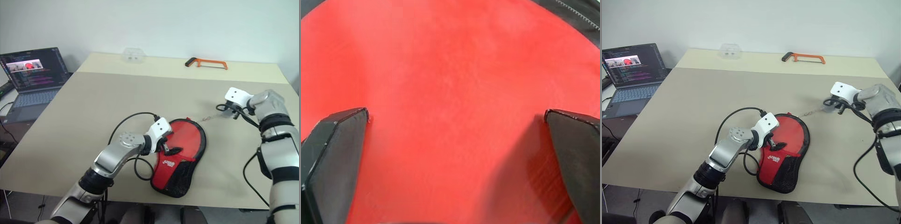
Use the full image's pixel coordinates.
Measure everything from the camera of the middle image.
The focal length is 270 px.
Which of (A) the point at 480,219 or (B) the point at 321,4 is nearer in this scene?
(A) the point at 480,219

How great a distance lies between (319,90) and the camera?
105 millimetres

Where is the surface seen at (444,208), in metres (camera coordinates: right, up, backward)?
(-0.002, -0.032, -0.092)

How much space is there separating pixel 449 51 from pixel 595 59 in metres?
0.074

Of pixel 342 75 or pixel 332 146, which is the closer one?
pixel 332 146

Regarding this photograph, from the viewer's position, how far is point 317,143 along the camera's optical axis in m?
0.066

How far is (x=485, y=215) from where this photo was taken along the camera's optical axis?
3.62 inches

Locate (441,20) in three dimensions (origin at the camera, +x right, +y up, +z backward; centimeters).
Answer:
(-0.5, 4.7, -13.6)

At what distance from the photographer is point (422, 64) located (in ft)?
0.396

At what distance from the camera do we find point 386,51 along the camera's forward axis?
12.1 centimetres

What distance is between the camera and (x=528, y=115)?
0.375ft

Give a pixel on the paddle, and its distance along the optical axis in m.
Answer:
[442, 80], 0.118 m

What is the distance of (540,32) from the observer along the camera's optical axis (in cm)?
14.2

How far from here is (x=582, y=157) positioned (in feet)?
0.269

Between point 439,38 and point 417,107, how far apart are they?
40mm

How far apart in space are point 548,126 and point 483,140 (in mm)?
27

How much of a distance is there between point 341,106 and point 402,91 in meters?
0.025

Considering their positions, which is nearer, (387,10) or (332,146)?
(332,146)
